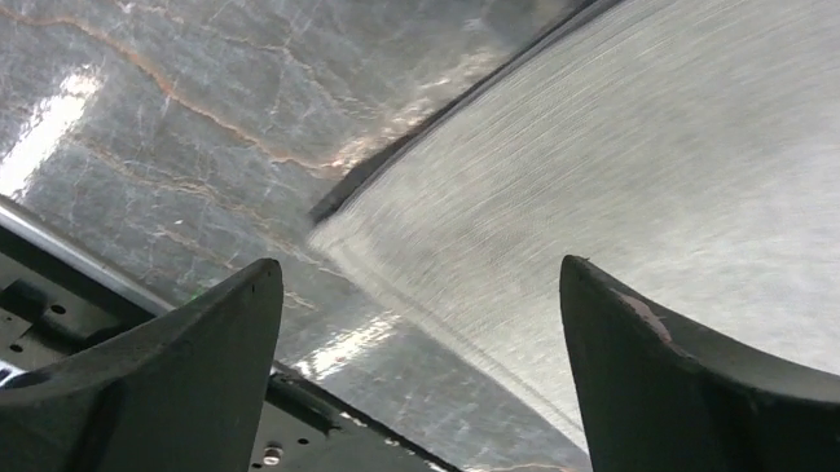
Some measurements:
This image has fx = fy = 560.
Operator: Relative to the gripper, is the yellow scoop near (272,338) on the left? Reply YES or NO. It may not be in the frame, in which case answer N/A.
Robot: N/A
